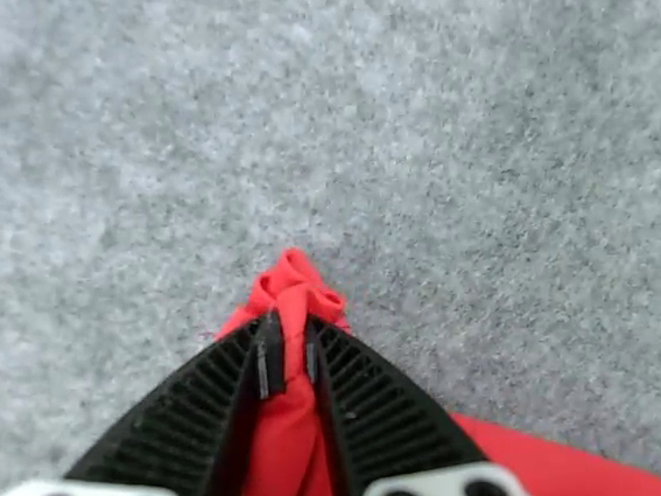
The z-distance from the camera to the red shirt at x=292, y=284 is 12.3 centimetres.
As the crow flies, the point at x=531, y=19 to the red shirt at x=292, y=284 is 8.6 centimetres.
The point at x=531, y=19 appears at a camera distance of 12.9 centimetres.
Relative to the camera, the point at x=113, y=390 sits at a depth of 12.3 centimetres.
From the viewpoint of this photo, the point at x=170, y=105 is 11.7 centimetres away.
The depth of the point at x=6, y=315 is 11.7 centimetres.
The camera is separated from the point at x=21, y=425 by 12.1 centimetres.
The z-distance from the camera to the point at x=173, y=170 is 11.9 centimetres.
